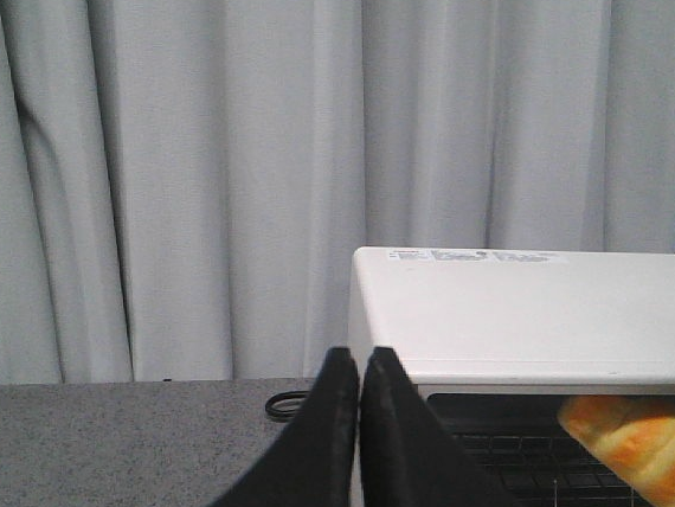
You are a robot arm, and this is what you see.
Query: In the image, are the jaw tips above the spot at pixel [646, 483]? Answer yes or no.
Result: Yes.
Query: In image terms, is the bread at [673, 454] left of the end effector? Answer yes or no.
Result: No
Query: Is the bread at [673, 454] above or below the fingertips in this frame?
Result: In the frame, the bread at [673, 454] is below the fingertips.
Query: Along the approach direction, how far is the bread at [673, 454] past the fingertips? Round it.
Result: The bread at [673, 454]: 6 in.
